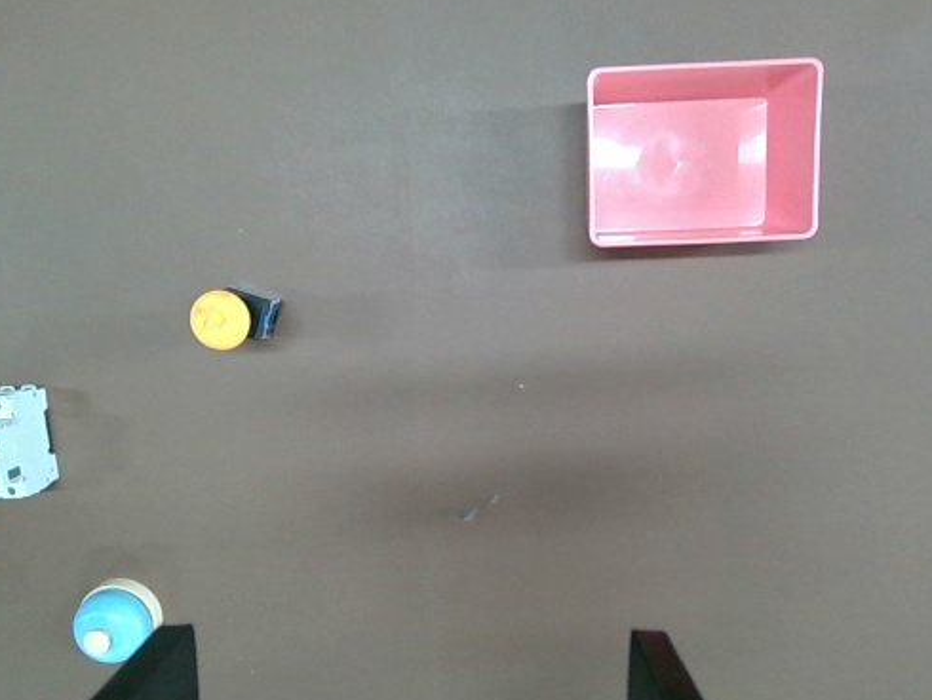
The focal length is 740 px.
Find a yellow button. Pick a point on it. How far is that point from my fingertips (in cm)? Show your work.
Where the fingertips would meet: pixel (420, 649), depth ≈ 16.4 cm
Yellow button: pixel (221, 320), depth ≈ 47.1 cm
Ahead = object depth − fingertip depth = 47.1 − 16.4 = 30.7 cm
Right of the fingertips ≈ -14.8 cm
Down from the fingertips ≈ -9.9 cm
Distance = √(ahead² + right² + down²) = √(30.7² + (-14.8)² + (-9.9)²) = 35.5 cm
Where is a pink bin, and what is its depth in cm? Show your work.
Location: (702, 149)
Edges: (591, 157), (819, 148)
Size in the image = √((819 − 591)² + (157 − 148)²) = 228 px
True size ≈ 14.8 cm
Depth = focal length × true size ÷ size in the image = 740 × 14.8 ÷ 228 = 48.0 cm
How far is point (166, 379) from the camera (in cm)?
56.2
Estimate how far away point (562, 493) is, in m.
0.569
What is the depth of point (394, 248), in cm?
54.0
